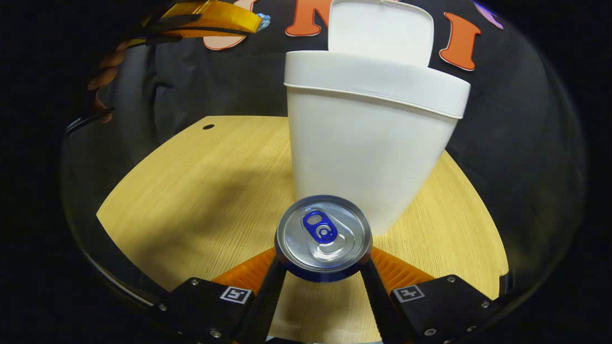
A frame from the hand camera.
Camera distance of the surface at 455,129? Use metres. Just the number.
0.536
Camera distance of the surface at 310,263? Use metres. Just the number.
0.097
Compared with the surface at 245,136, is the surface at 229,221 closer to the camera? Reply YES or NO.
YES
